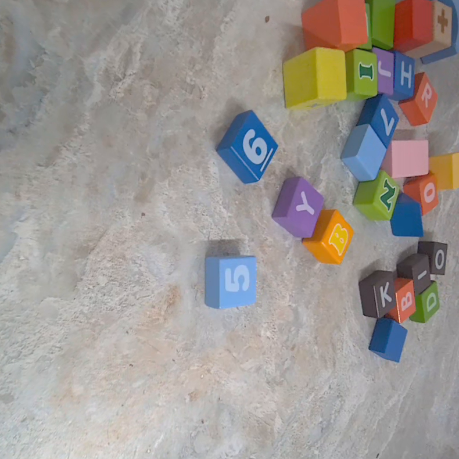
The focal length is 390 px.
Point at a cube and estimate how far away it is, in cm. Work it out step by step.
Position in the image: (300, 201)
Opposite edges: (277, 199), (319, 214)
Size in pixels = √((319 - 277)² + (214 - 199)²) = 45 px
Physical size ≈ 3.2 cm
Distance = focal length · physical size / size in pixels = 390 · 3.2 / 45 = 27.7 cm
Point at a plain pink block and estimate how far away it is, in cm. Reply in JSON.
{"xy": [408, 153], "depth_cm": 33.5}
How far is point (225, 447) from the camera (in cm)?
26.4
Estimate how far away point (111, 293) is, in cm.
21.0
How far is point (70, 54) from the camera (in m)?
0.19
